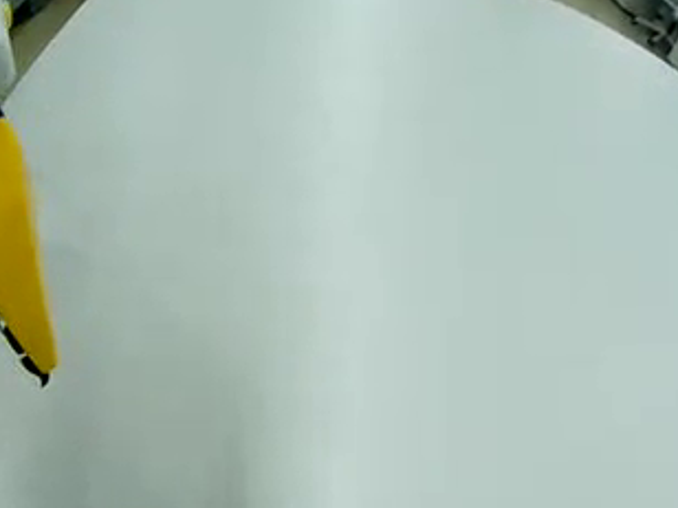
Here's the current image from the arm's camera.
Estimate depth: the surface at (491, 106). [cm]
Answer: Approximately 32.5 centimetres.
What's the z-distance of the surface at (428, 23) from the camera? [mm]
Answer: Approximately 381 millimetres.
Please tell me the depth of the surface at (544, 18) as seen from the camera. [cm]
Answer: Approximately 47.3 centimetres.
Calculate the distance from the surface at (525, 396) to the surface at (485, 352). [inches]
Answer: Approximately 1.2 inches.
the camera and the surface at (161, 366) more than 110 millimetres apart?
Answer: Yes.
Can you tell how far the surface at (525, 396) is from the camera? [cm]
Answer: Approximately 20.5 centimetres.
